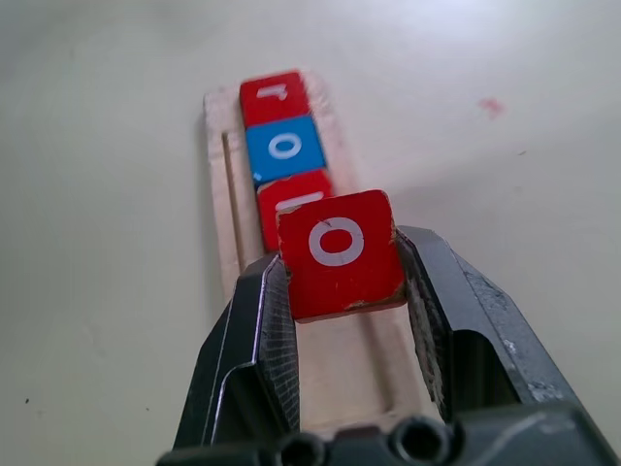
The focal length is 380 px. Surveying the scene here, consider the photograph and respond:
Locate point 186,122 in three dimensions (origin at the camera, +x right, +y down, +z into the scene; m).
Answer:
(-0.059, -0.055, 0.190)

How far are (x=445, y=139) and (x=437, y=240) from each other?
118 millimetres

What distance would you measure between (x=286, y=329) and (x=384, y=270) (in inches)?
1.12

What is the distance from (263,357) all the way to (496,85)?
0.639 ft

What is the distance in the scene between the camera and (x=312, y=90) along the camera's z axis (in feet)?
0.62

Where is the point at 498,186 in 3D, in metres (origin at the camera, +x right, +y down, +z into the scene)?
(0.088, -0.021, 0.174)

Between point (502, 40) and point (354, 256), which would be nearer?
point (354, 256)

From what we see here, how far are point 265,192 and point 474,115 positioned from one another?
115mm

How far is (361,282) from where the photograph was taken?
0.316ft

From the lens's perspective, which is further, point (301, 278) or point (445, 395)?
point (301, 278)

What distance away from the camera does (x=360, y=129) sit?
0.19m

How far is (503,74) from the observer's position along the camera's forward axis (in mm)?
198

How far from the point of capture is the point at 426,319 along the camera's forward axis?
7.1 cm

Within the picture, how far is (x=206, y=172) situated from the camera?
0.18 metres

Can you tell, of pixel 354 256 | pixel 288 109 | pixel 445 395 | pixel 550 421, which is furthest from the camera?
pixel 288 109

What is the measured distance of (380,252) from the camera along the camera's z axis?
0.319 ft

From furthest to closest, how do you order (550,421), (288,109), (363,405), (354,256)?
(288,109)
(363,405)
(354,256)
(550,421)

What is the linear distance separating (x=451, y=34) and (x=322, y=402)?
20.5cm

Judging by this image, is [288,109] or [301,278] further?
[288,109]

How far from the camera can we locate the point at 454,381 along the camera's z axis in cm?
6.4

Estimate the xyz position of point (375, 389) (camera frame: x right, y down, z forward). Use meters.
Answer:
(0.024, 0.054, 0.132)

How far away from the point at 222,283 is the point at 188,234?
30 mm

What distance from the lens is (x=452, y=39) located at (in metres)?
0.21
